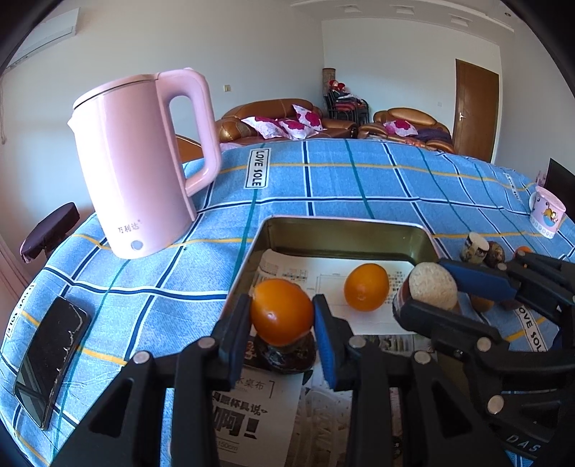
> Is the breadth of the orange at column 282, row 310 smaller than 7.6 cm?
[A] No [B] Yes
B
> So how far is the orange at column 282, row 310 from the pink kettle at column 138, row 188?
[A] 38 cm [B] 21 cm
B
